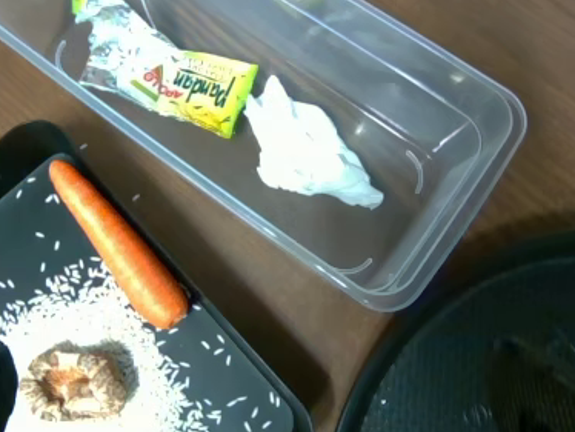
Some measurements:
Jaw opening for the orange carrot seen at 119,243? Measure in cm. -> 2.8 centimetres
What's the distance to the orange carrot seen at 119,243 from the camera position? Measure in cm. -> 32.2 centimetres
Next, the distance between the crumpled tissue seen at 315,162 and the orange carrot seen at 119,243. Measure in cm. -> 13.6 centimetres
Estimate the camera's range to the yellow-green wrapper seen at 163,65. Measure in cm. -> 35.3 centimetres
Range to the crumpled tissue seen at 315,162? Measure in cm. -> 31.7 centimetres
